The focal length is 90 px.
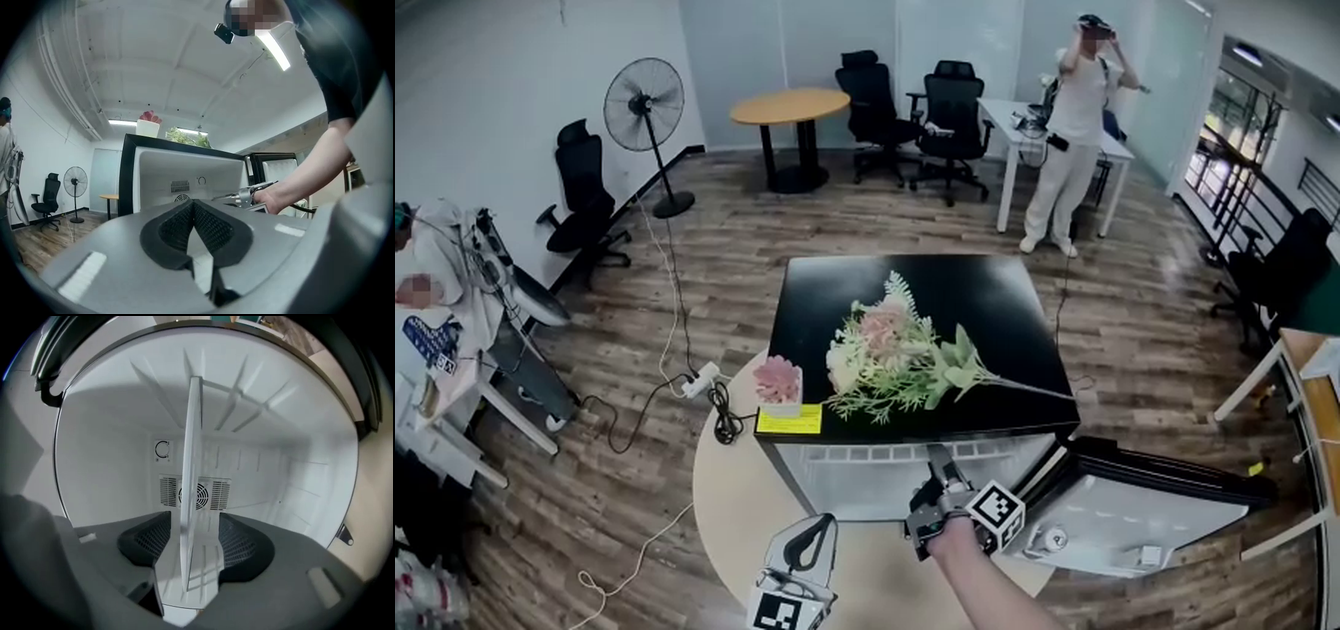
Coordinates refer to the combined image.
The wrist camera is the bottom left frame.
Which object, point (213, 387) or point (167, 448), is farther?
point (167, 448)

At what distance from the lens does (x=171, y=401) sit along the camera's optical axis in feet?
0.32

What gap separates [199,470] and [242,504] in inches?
6.52

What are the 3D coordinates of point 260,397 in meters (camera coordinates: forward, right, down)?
(0.071, 0.067, -0.078)

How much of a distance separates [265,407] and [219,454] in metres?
0.16

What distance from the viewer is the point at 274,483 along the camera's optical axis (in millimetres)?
237

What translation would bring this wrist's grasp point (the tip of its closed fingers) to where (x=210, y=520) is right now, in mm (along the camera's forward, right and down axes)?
(161, 49, 98)

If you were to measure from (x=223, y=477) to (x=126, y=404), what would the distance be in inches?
10.23

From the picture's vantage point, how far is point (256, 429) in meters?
0.16

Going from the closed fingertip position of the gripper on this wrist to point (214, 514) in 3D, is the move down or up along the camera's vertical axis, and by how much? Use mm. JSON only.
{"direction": "down", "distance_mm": 80}

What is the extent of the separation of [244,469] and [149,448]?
0.896 ft

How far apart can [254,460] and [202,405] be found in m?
0.20

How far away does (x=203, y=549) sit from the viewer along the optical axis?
0.25 meters

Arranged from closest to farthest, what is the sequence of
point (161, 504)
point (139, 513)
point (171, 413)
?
point (171, 413)
point (139, 513)
point (161, 504)

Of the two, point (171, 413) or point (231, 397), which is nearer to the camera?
point (231, 397)

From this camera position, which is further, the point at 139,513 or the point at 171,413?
the point at 139,513

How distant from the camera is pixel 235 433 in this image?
0.21 meters

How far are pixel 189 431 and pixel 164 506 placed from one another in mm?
270

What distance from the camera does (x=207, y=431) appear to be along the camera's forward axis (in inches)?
8.67

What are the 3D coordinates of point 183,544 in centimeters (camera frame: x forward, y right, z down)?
(7.3, -1.2, 6.7)

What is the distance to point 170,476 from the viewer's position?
259 millimetres

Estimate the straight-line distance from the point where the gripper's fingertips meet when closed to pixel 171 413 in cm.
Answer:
15.2

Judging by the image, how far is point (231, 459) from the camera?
238 millimetres

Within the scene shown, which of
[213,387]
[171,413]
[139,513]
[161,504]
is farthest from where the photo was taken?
[161,504]

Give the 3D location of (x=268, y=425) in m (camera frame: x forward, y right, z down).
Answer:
(0.131, 0.127, -0.081)

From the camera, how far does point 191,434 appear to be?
0.213ft

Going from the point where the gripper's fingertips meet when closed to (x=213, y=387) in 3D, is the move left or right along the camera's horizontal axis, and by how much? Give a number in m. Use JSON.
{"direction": "right", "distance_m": 0.023}
